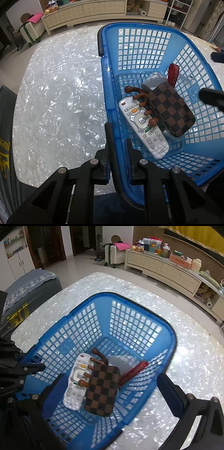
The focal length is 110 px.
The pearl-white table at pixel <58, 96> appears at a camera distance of 10.1in.
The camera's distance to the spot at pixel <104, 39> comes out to 4.9in.
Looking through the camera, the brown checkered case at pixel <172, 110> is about 7.1in away.
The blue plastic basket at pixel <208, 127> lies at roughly 5.4in from the camera.
